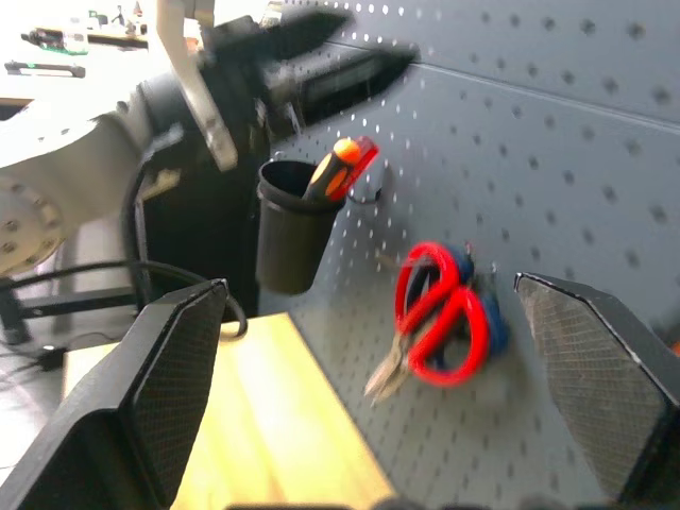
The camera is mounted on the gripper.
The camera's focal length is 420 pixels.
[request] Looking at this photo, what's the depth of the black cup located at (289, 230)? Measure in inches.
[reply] Around 15 in
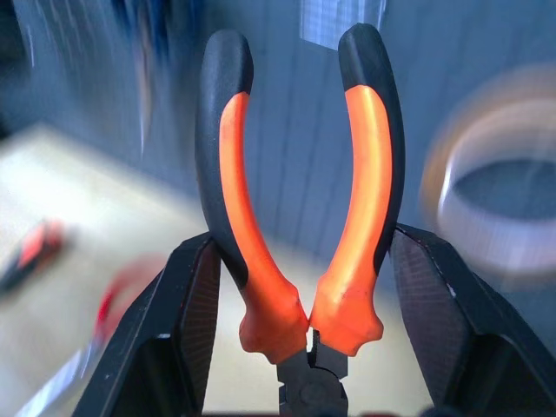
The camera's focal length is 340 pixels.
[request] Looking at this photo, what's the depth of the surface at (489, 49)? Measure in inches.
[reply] Around 7 in
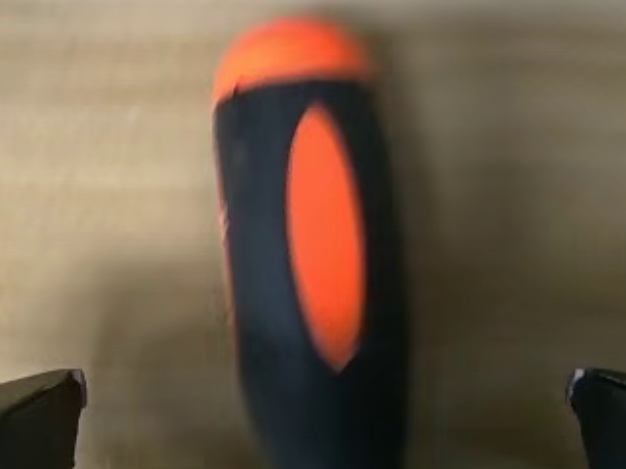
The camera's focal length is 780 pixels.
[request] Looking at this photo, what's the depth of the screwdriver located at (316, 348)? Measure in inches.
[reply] Around 4 in
